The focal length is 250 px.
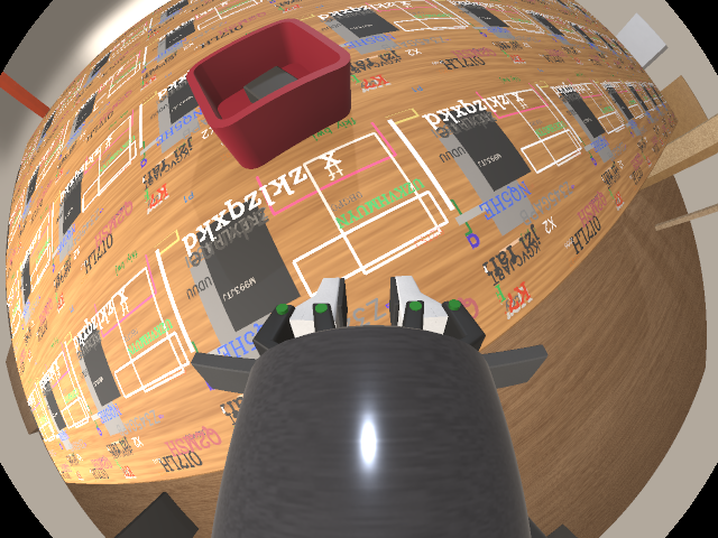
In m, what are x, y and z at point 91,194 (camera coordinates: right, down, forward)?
(-0.281, -0.078, 0.150)

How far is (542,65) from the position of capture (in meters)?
0.18

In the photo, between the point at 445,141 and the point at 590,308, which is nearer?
the point at 445,141

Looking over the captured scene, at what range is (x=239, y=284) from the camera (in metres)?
0.14

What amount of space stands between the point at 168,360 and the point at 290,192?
0.15 metres

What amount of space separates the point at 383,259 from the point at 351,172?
6.0 cm

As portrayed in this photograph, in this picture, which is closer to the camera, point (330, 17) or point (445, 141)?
point (445, 141)

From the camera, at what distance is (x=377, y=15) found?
7.16 inches

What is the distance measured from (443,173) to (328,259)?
9.6 centimetres

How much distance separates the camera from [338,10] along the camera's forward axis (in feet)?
0.60

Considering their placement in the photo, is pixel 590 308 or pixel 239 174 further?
pixel 590 308

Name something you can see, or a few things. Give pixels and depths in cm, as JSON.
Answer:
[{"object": "tray", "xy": [282, 108], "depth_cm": 11.7}]

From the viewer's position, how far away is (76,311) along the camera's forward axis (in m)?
0.14

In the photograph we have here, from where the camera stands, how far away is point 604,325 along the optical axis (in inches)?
40.46

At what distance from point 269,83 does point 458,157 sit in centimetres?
14.4

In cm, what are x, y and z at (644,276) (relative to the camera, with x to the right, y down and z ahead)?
(225.9, 5.8, 107.8)

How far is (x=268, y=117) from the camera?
11.7cm

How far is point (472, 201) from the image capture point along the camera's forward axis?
0.15m
